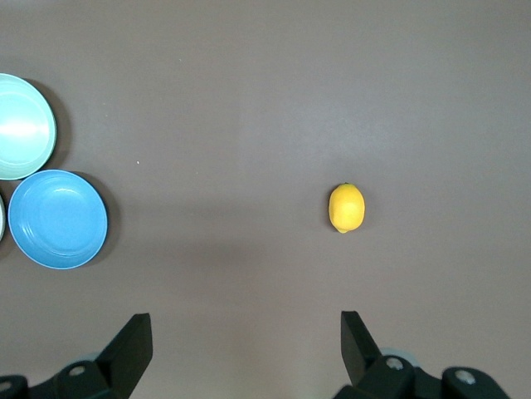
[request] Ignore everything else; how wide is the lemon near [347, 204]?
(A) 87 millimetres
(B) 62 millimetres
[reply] B
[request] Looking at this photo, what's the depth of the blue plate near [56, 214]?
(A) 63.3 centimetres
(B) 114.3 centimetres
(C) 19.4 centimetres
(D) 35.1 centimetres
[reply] A
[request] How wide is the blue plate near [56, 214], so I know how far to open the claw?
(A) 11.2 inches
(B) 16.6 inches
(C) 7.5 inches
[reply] C
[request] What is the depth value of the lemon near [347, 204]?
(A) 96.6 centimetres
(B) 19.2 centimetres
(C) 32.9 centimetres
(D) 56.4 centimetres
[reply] D
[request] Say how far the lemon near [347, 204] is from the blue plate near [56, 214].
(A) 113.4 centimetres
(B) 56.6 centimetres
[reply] B
